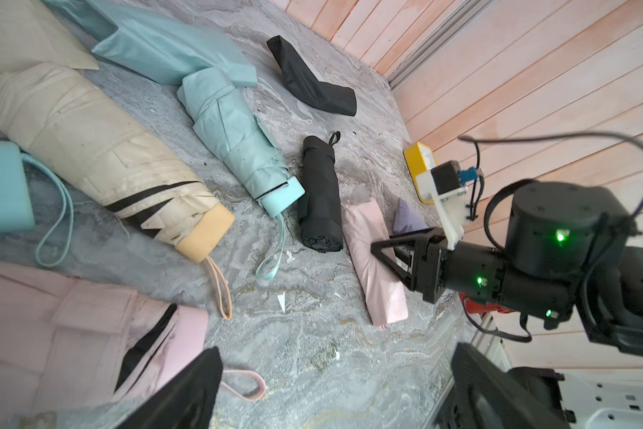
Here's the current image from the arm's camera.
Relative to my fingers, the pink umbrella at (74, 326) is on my left.
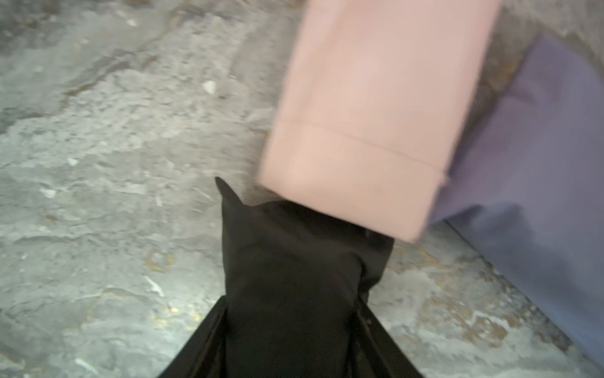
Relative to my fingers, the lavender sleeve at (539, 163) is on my right.
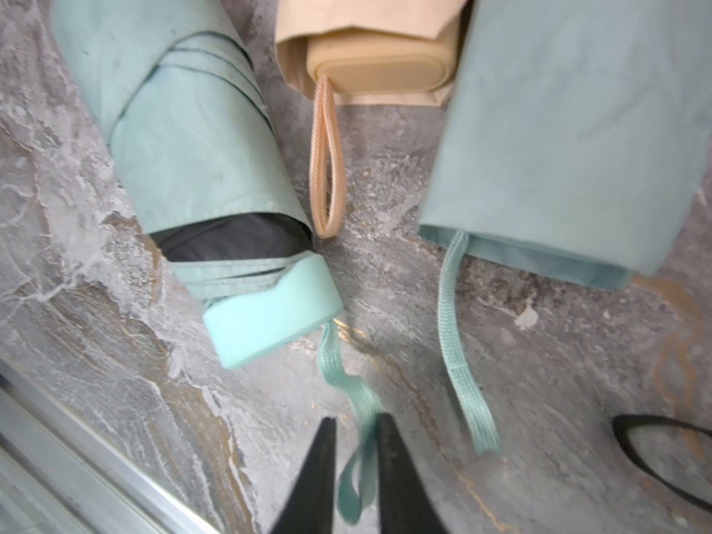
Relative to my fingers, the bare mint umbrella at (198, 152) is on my left.
